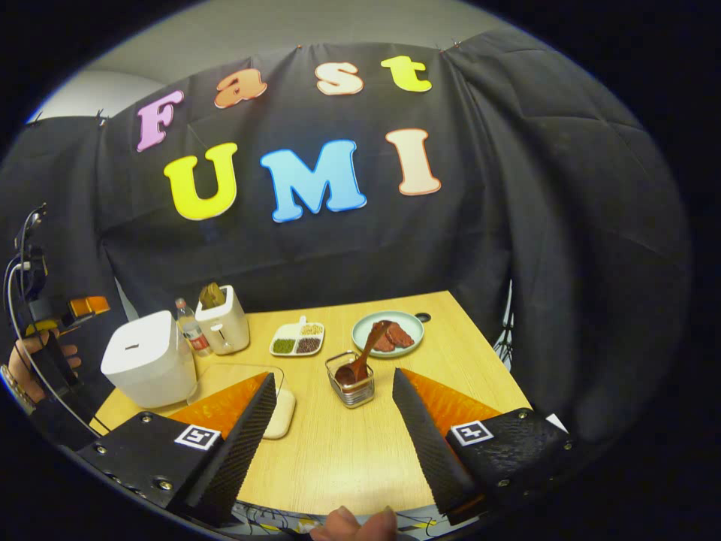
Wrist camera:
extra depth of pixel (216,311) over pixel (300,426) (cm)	20.8
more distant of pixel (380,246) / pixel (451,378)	pixel (380,246)
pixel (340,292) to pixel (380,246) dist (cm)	25.4
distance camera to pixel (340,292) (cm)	93.4
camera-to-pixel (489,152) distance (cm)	75.0
